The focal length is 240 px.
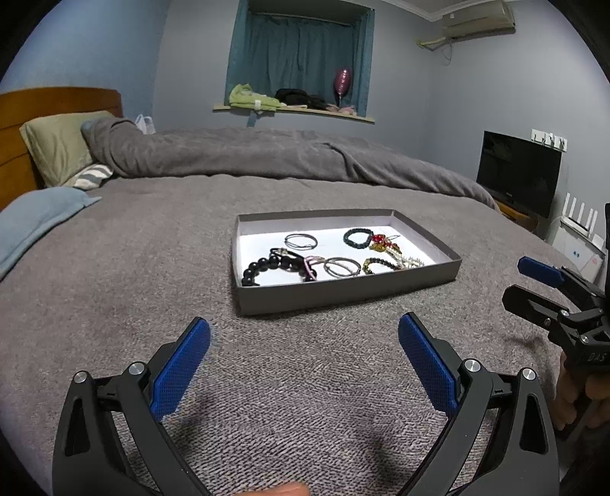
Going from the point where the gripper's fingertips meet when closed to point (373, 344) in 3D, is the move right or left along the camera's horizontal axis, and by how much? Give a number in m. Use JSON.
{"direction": "right", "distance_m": 0.060}

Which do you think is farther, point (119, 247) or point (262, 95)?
point (262, 95)

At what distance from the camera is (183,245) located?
0.32m

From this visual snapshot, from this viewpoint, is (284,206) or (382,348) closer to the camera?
(382,348)

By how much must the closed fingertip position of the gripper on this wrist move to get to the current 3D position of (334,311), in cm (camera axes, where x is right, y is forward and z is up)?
(2.9, 9.9, -2.4)

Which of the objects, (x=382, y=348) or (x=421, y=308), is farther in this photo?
(x=421, y=308)

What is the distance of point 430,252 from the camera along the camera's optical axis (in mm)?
343

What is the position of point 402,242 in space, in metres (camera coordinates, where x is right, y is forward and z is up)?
(0.167, 0.384, 0.018)

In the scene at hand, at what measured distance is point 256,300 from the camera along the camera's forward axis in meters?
0.21

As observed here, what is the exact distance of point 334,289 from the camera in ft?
0.73

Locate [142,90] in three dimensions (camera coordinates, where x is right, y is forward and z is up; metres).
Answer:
(-1.441, 1.313, 1.419)

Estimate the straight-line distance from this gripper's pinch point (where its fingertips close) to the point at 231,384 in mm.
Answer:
81

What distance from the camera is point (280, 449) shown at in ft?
0.34

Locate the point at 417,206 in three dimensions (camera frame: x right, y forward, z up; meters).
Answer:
(0.315, 0.605, 0.129)

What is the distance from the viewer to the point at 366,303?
24.4 centimetres

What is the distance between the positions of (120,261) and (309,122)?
7.354ft

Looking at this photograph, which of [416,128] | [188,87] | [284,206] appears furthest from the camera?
[416,128]

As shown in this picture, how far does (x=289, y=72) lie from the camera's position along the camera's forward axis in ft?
7.27

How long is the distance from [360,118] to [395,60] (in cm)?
88.4

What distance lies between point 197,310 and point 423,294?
0.25 m

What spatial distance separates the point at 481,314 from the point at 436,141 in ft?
8.46

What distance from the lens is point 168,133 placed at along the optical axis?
1044 millimetres

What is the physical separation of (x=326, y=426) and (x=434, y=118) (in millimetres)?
2872

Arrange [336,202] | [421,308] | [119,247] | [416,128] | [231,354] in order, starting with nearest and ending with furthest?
1. [231,354]
2. [421,308]
3. [119,247]
4. [336,202]
5. [416,128]

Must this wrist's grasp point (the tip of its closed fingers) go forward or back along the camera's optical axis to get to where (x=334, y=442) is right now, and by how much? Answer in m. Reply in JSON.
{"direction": "back", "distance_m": 0.020}

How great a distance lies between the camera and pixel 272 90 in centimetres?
229.3

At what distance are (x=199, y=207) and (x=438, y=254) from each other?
46.8cm
